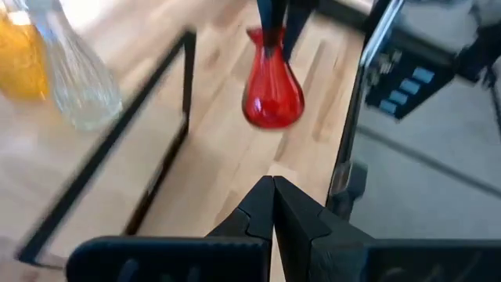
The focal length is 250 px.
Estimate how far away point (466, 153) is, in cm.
174.4
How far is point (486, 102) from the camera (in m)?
2.093
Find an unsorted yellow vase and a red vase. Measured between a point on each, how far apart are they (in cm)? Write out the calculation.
Unsorted yellow vase: pixel (23, 74), depth ≈ 26.7 cm
Red vase: pixel (274, 98), depth ≈ 24.3 cm
Offset in the image plane ≈ 26.6 cm
Depth offset = 26.7 − 24.3 = 2.4 cm
Distance = √(offset in the image plane² + depth offset²) = √(26.6² + 2.4²) = 26.7 cm
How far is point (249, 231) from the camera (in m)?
0.060
